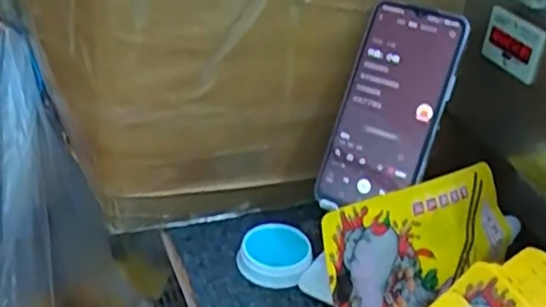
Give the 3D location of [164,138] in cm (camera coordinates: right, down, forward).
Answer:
(-8.6, -1.2, 53.1)

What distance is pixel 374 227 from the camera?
46.4 cm

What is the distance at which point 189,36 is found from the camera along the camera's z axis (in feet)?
1.58

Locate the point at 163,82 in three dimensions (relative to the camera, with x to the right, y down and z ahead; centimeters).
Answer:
(-8.3, -5.4, 50.5)

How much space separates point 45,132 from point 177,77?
0.19m

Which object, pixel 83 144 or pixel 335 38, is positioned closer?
pixel 335 38

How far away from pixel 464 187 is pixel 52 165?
39.5cm

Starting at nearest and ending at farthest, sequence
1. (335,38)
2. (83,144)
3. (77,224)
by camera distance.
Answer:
1. (335,38)
2. (83,144)
3. (77,224)

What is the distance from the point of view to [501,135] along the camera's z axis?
0.58 m

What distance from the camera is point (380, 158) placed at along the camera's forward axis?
0.49 meters

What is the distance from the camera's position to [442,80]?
470mm

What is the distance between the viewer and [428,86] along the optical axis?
18.69 inches

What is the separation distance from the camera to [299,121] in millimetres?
538

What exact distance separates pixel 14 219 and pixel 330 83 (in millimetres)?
358

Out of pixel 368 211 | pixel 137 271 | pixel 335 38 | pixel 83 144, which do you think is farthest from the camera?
pixel 137 271

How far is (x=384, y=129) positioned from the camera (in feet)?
1.60

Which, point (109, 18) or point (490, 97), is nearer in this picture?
point (109, 18)

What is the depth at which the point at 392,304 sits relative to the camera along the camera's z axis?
0.48m

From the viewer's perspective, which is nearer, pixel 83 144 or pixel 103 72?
pixel 103 72

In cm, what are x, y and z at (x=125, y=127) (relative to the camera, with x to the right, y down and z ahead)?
(-11.7, -2.0, 52.8)

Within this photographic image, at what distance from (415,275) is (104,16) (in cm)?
29.7

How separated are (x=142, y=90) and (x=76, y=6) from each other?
81mm

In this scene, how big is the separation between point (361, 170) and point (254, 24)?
0.13 meters
